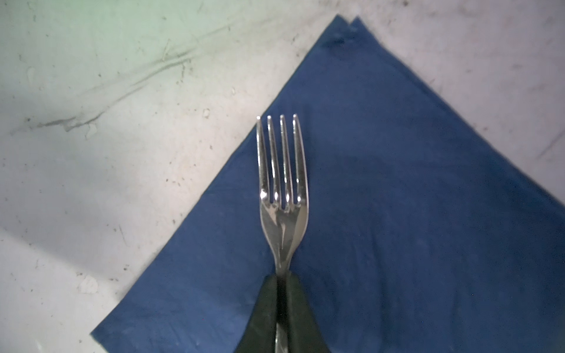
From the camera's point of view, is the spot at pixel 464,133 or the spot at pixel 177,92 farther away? The spot at pixel 177,92.
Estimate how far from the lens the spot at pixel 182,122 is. Approximately 10.4 centimeters.
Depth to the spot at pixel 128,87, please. Approximately 10.9 centimeters.
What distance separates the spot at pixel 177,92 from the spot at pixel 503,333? Approximately 17.6 centimeters.
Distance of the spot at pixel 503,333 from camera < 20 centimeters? Yes.
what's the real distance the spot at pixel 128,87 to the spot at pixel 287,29 Approximately 9.1 centimeters.
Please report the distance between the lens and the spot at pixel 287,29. Approximately 8.9 centimeters.
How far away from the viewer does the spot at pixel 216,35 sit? Approximately 9.6 centimeters.
